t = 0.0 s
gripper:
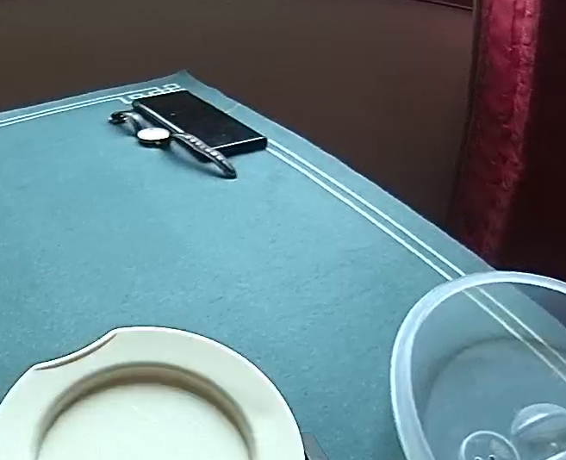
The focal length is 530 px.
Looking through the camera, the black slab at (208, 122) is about 0.540 m away.
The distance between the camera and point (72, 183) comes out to 0.429 m.
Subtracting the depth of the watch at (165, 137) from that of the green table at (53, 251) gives -0.155 m.
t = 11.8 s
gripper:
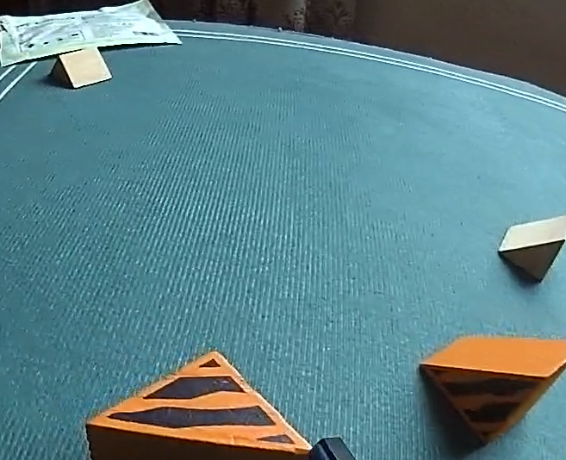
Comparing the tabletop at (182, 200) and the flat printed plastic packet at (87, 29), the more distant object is the flat printed plastic packet.
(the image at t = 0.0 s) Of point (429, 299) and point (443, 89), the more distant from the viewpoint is point (443, 89).
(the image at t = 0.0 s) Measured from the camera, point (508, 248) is 0.658 m away.
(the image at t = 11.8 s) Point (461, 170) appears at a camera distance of 0.317 m.
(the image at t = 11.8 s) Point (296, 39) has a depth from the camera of 0.456 m.
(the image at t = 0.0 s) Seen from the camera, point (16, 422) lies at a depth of 0.093 m.
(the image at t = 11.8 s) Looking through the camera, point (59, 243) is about 0.207 m away.
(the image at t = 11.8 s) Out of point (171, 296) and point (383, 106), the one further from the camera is point (383, 106).
